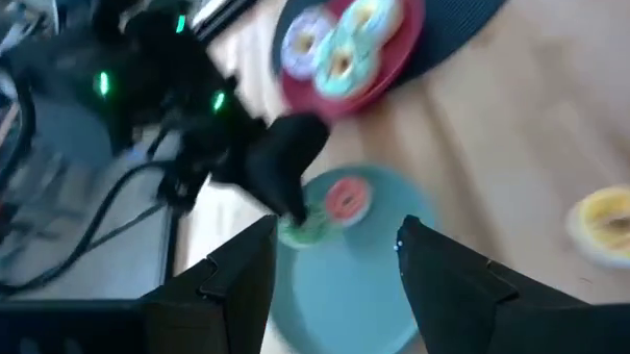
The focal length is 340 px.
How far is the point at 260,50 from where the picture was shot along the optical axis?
0.601 metres

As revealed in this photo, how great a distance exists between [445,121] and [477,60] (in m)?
0.069

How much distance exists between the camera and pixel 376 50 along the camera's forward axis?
0.363 m

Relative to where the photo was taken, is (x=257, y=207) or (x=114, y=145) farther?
(x=257, y=207)

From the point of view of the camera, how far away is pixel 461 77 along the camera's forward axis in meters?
0.330

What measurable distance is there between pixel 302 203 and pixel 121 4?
202mm

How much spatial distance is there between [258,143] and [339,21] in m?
0.249

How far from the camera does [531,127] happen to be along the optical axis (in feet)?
0.895

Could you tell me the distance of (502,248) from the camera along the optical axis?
25.1cm

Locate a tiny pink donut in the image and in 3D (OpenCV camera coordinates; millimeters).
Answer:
(345, 198), at (29, 21, 332)

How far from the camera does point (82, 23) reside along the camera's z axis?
21.1cm

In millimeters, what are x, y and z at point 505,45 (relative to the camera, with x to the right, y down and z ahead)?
(179, -124, 316)

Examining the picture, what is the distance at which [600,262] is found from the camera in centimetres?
21.5

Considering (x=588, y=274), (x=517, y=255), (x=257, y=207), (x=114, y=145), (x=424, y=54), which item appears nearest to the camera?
(x=114, y=145)

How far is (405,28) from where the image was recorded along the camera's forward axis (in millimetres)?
381

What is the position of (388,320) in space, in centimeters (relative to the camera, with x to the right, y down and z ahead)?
(6.0, 11.7, 27.5)

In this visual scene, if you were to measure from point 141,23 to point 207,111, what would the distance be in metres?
0.072

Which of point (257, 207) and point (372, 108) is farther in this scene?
point (257, 207)
